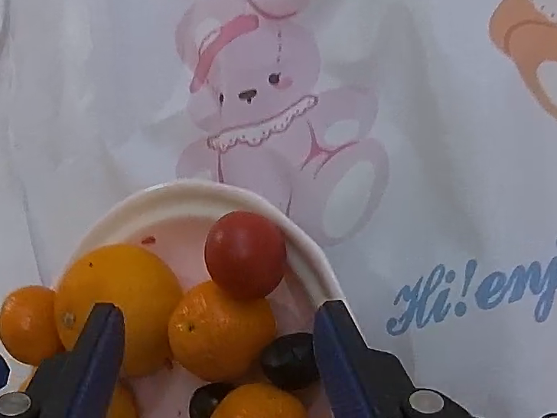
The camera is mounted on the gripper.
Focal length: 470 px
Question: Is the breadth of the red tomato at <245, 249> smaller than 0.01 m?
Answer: No.

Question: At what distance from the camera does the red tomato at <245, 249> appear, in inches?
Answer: 6.7 in from the camera.

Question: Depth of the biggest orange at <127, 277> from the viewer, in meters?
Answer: I'd estimate 0.201 m.

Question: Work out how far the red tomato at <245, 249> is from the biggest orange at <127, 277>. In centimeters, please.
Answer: I get 6.1 cm.

